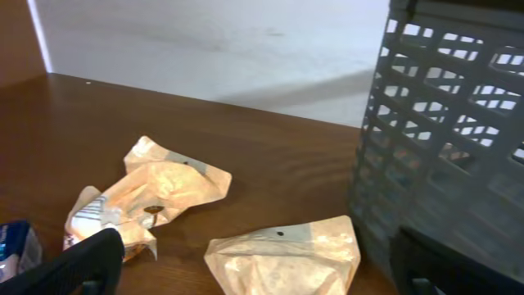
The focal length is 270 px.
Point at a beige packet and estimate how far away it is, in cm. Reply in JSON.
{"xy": [295, 259], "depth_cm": 22.8}
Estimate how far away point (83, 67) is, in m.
0.623
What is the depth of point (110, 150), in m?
0.407
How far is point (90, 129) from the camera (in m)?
0.451
